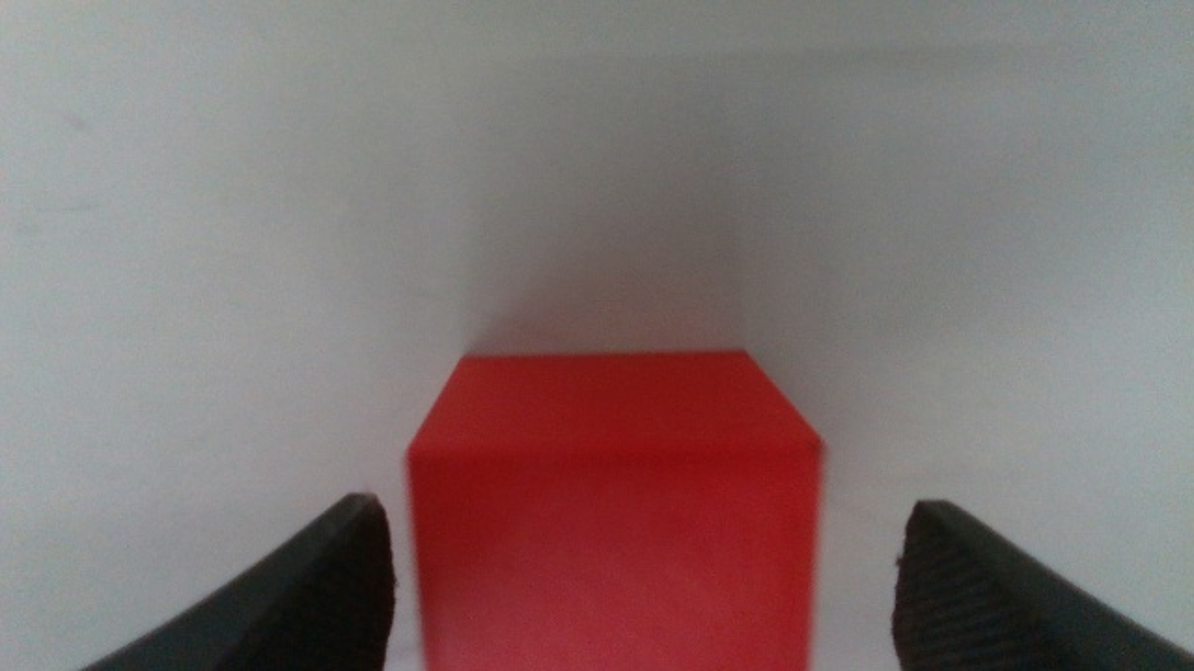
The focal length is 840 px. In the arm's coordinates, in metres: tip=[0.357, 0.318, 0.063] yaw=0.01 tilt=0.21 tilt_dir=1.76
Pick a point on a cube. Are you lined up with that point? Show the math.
Cube: pixel (642, 528)
Going straight down, the gripper lands at: (644, 558)
Gap right in the image ~ 0.000 m
Gap up in the image ~ 0.007 m
Image right, in the arm's axes = (cos(yaw), sin(yaw)) = (cos(0.01), sin(0.01)) = (1.000, 0.010)
Image up, in the arm's axes = (-sin(yaw), cos(yaw)) = (-0.010, 1.000)
Move = gap right * image right + gap up * image up = 0.000 * (1.000, 0.010) + 0.007 * (-0.010, 1.000) = (0.000, 0.007) m
Goal = tip + move = (0.357, 0.318) + (0.000, 0.007) = (0.357, 0.325) m
Distance to move = sqrt(0.000**2 + 0.007**2) = 0.007 m
Lined up (within 0.02 m)? 0.007 < 0.02, so yes
